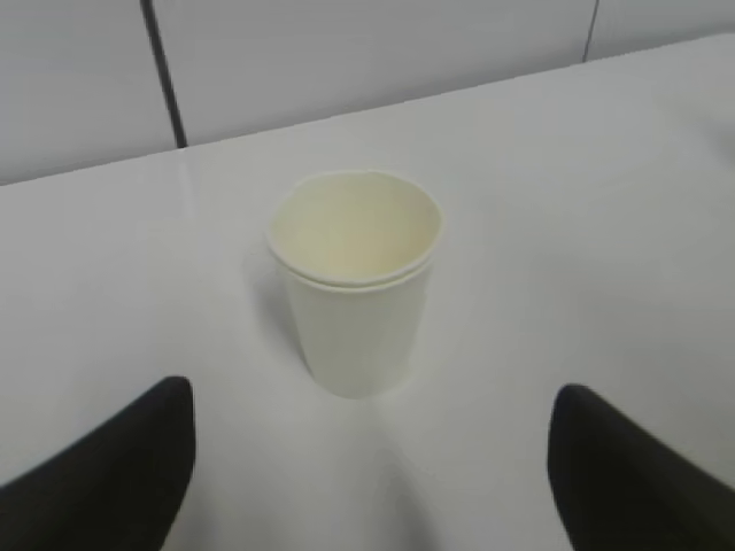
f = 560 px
From the camera, how far is point (x=353, y=470)?
[A] 14 centimeters
[B] 23 centimeters
[C] 39 centimeters
B
the cup at (x=356, y=287) further than 30 centimeters from cam
[A] Yes
[B] No
B
Which is at less depth: point (x=207, y=171) or point (x=701, y=52)?
[A] point (x=701, y=52)
[B] point (x=207, y=171)
B
Would you say point (x=340, y=68) or point (x=466, y=443) is farther from the camera?
[A] point (x=466, y=443)
[B] point (x=340, y=68)
B
How far into the scene is point (x=229, y=496), counting from the camera?
[A] 7 centimeters
[B] 23 centimeters
[C] 15 centimeters
[D] 10 centimeters
B
